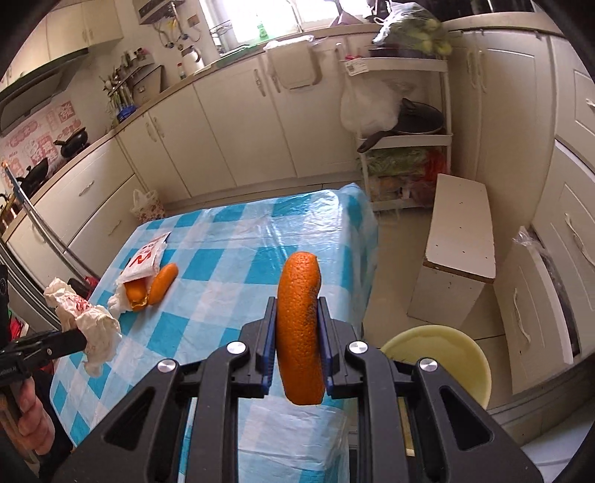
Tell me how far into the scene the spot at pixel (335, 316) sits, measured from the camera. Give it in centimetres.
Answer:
About 19.8 cm
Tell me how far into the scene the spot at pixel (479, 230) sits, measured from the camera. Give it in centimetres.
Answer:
About 40.9 cm
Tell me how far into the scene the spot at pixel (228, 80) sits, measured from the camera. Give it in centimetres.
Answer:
About 79.9 cm
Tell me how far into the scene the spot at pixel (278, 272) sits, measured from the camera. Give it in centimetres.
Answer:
About 25.5 cm
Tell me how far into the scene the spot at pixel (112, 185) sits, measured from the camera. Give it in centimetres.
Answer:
About 109.3 cm
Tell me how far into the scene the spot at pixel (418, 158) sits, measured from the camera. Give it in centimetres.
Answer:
About 71.5 cm
